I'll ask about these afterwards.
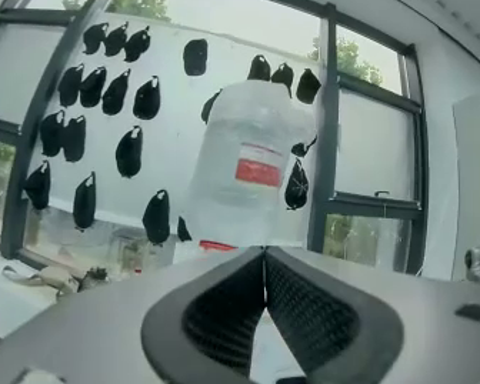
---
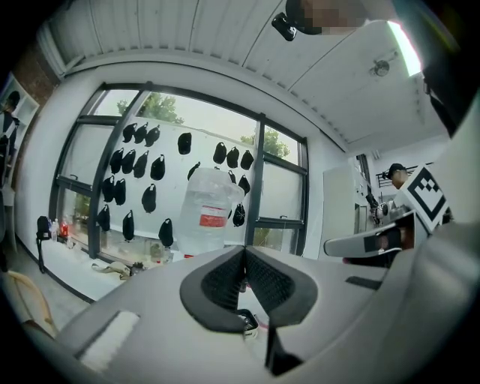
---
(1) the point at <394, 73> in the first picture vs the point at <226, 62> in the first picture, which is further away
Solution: point at <394, 73> in the first picture
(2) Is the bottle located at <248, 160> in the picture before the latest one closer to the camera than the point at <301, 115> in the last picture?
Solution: Yes.
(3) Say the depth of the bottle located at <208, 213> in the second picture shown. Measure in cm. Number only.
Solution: 53.0
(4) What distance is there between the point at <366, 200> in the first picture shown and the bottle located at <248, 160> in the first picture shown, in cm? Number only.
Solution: 102.3
